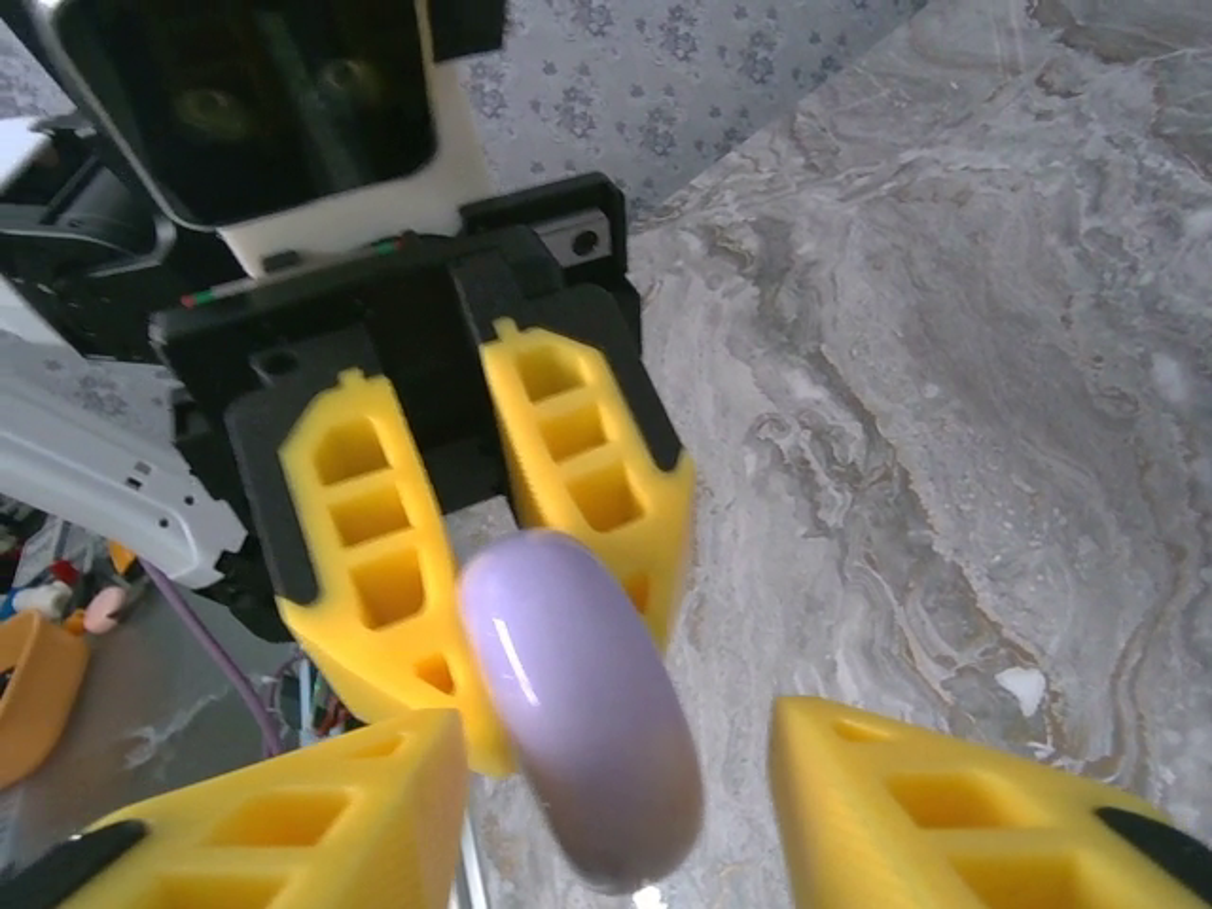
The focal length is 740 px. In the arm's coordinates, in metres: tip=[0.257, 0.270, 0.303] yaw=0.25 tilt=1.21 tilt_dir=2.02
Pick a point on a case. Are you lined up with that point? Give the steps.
Case: pixel (578, 728)
Spot straight below the gripper: (616, 735)
Gap right in the image: about 0.000 m
Gap up in the image: about -0.003 m
Image right, in the arm's axes = (cos(yaw), sin(yaw)) = (cos(0.25), sin(0.25)) = (0.969, 0.247)
Image up, in the arm's axes = (-sin(yaw), cos(yaw)) = (-0.247, 0.969)
Move = gap right * image right + gap up * image up = 0.000 * (0.969, 0.247) + (-0.003) * (-0.247, 0.969) = (0.001, -0.003) m
Target = tip + move = (0.257, 0.270) + (0.001, -0.003) = (0.258, 0.267) m
Length of the move = sqrt(0.001^2 + (-0.003)^2) = 0.003 m
Lined up (within 0.02 m)? 0.003 < 0.02, so yes
